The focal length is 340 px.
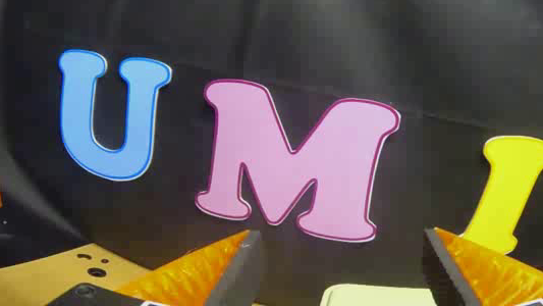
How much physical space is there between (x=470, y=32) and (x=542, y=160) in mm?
311

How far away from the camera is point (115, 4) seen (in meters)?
0.553

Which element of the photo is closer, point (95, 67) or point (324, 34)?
point (324, 34)

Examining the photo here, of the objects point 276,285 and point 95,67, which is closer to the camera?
point 95,67

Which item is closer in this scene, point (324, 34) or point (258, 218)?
point (324, 34)

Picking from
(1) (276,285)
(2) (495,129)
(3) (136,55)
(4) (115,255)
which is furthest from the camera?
(4) (115,255)

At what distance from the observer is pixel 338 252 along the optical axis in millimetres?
605

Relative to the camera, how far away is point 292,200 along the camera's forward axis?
1.933 feet

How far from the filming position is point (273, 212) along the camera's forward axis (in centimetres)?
60.6

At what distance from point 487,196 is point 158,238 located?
70.4 centimetres

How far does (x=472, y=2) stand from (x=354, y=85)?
11.38 inches

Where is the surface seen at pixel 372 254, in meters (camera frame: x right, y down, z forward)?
(0.183, 0.230, 0.589)

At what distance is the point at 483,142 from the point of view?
1.588 feet

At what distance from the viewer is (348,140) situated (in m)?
0.540

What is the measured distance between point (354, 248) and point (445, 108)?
341mm

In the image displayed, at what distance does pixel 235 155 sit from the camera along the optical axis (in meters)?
0.591

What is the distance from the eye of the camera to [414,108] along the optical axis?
19.95 inches

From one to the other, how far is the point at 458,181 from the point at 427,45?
281 millimetres

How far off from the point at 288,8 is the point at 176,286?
1.791 feet

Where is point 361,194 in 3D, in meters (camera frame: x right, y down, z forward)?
(0.154, 0.085, 0.557)

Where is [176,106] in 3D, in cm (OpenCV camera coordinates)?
(-18.3, -9.3, 60.2)

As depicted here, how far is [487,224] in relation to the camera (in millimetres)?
512

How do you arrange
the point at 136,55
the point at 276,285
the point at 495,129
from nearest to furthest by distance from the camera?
the point at 495,129 < the point at 136,55 < the point at 276,285
